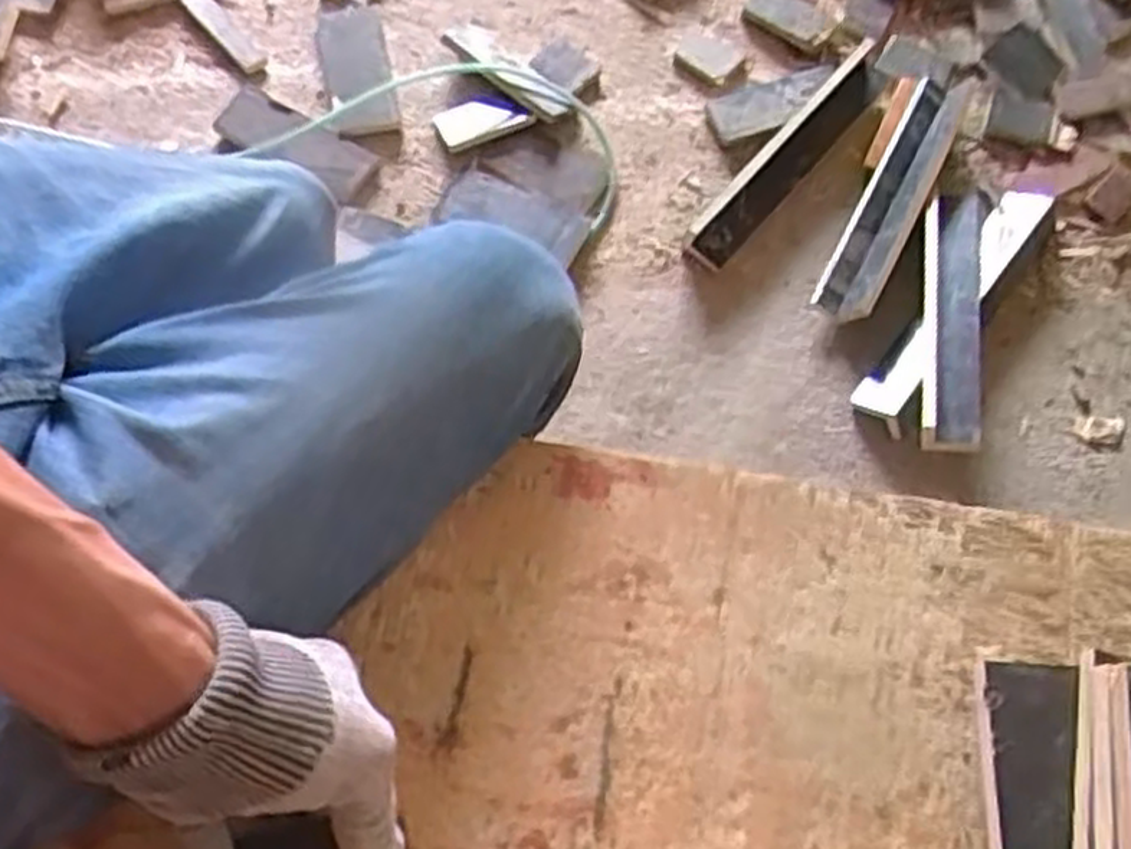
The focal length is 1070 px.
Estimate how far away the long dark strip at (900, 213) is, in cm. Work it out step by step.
Edge pixels: (959, 83), (838, 323)
Real size ≈ 33.9 cm
Size in the image = sqrt((959 - 838)^2 + (323 - 83)^2) = 269 px
Distance from the camera = focal length * real size / size in the image = 1070 * 33.9 / 269 = 134.8 cm
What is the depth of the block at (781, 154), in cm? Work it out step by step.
Edge pixels: (878, 43), (685, 252)
Real size ≈ 36.1 cm
Size in the image = sqrt((878 - 685)^2 + (252 - 43)^2) = 284 px
Distance from the camera = focal length * real size / size in the image = 1070 * 36.1 / 284 = 136.0 cm
